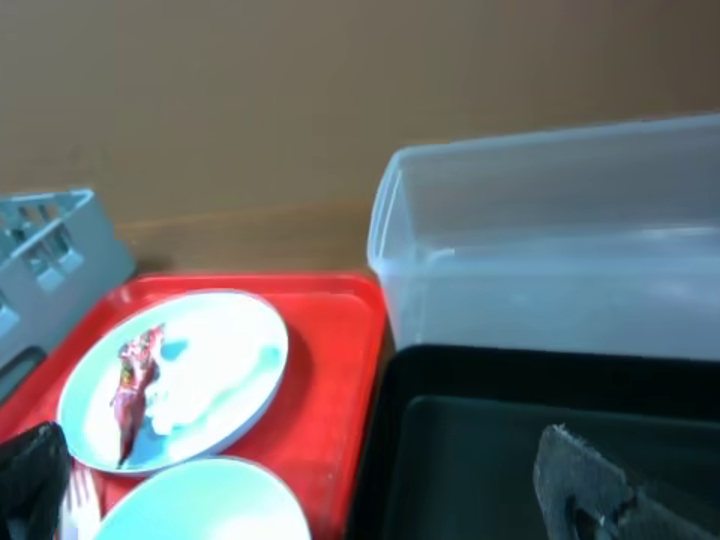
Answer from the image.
From the camera's view, which side of the white fork at (81, 516), left or right, is farther from the gripper? -> Left.
Going by the picture, should the black tray at (687, 417) be shifted left or right to make it less off-centre? -> Left.
